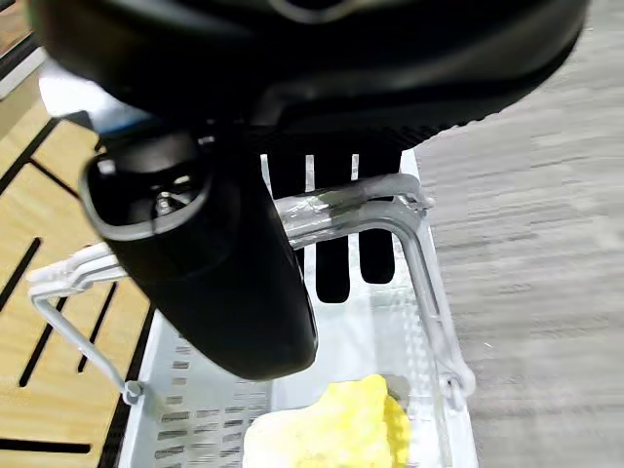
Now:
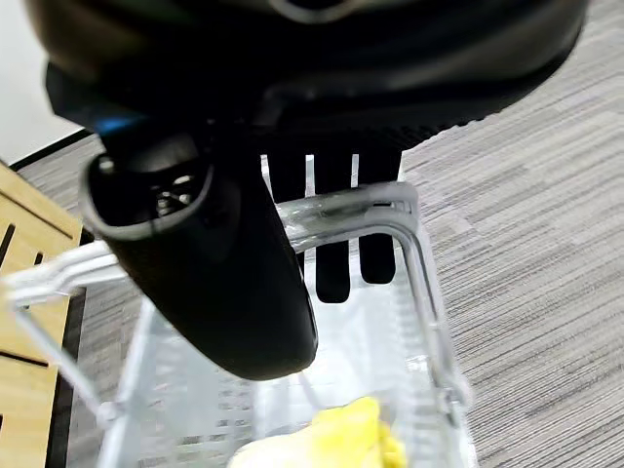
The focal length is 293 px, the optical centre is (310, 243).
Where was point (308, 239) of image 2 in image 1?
moved
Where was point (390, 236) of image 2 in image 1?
on the gripper
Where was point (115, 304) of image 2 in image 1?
hidden
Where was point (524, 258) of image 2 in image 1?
out of view
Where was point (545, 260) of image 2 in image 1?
out of view
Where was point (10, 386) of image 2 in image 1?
hidden
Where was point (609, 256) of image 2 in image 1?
out of view
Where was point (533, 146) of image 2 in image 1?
out of view
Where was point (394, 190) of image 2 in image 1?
moved
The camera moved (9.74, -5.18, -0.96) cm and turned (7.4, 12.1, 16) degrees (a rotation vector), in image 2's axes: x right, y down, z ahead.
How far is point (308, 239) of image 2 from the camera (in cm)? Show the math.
Match in image 1: it moved, so can't triangulate
Estimated depth ≈ 9.9 cm
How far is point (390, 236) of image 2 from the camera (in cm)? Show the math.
Match in image 1: it moves with the camera, so can't triangulate
Estimated depth ≈ 11.0 cm
